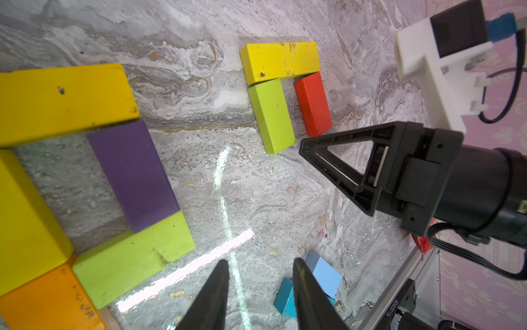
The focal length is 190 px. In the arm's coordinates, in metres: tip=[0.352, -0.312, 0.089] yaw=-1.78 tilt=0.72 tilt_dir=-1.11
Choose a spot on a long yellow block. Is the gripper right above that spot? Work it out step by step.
Long yellow block: at (53, 102)
Going straight down, the gripper lands at: (211, 222)
Gap right in the picture ≈ -0.084 m
Gap up in the picture ≈ 0.080 m
Picture right, in the arm's axes = (cos(yaw), sin(yaw)) = (cos(-1.78), sin(-1.78)) = (-0.208, -0.978)
Picture up, in the arm's axes = (-sin(yaw), cos(yaw)) = (0.978, -0.208)
Move = gap right × picture right + gap up × picture up = -0.084 × (-0.208, -0.978) + 0.080 × (0.978, -0.208) = (0.096, 0.066) m
Goal = tip + move = (0.352, -0.312) + (0.096, 0.066) = (0.448, -0.246) m
Length of the move = √(0.096² + 0.066²) = 0.116 m
Lined up (within 0.02 m)? 0.116 ≥ 0.02, so no
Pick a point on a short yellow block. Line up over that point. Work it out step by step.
Short yellow block: at (48, 246)
Going straight down, the gripper lands at: (211, 222)
Gap right in the picture ≈ -0.089 m
Gap up in the picture ≈ 0.011 m, ignoring height (the point only appears below the landing spot because of the viewpoint)
Picture right, in the arm's axes = (cos(yaw), sin(yaw)) = (cos(-1.78), sin(-1.78)) = (-0.208, -0.978)
Picture up, in the arm's axes = (-sin(yaw), cos(yaw)) = (0.978, -0.208)
Move = gap right × picture right + gap up × picture up = -0.089 × (-0.208, -0.978) + 0.011 × (0.978, -0.208) = (0.029, 0.085) m
Goal = tip + move = (0.352, -0.312) + (0.029, 0.085) = (0.381, -0.227) m
Length of the move = √(0.029² + 0.085²) = 0.090 m
Lined up before moving (within 0.02 m)? 0.090 ≥ 0.02, so no
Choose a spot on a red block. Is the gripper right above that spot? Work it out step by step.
Red block: at (310, 92)
Going straight down, the gripper lands at: (211, 222)
Gap right in the picture ≈ 0.103 m
Gap up in the picture ≈ 0.115 m
Picture right, in the arm's axes = (cos(yaw), sin(yaw)) = (cos(-1.78), sin(-1.78)) = (-0.208, -0.978)
Picture up, in the arm's axes = (-sin(yaw), cos(yaw)) = (0.978, -0.208)
Move = gap right × picture right + gap up × picture up = 0.103 × (-0.208, -0.978) + 0.115 × (0.978, -0.208) = (0.091, -0.125) m
Goal = tip + move = (0.352, -0.312) + (0.091, -0.125) = (0.443, -0.437) m
Length of the move = √(0.091² + (-0.125)²) = 0.155 m
Lined up (within 0.02 m)? 0.155 ≥ 0.02, so no
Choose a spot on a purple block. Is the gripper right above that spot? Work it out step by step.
Purple block: at (123, 147)
Going straight down, the gripper lands at: (211, 222)
Gap right in the picture ≈ -0.056 m
Gap up in the picture ≈ 0.059 m
Picture right, in the arm's axes = (cos(yaw), sin(yaw)) = (cos(-1.78), sin(-1.78)) = (-0.208, -0.978)
Picture up, in the arm's axes = (-sin(yaw), cos(yaw)) = (0.978, -0.208)
Move = gap right × picture right + gap up × picture up = -0.056 × (-0.208, -0.978) + 0.059 × (0.978, -0.208) = (0.069, 0.042) m
Goal = tip + move = (0.352, -0.312) + (0.069, 0.042) = (0.421, -0.270) m
Length of the move = √(0.069² + 0.042²) = 0.081 m
Lined up (within 0.02 m)? 0.081 ≥ 0.02, so no
